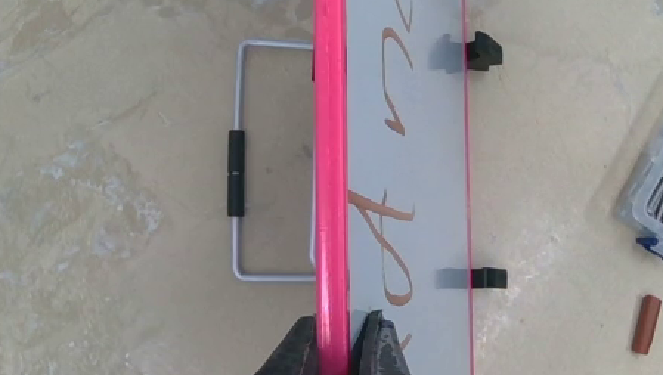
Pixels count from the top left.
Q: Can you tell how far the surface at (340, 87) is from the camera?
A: About 0.129 m
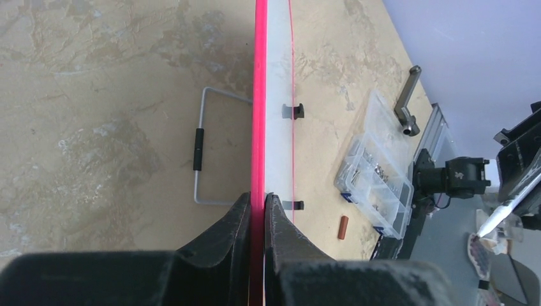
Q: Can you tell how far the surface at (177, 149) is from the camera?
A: About 0.337 m
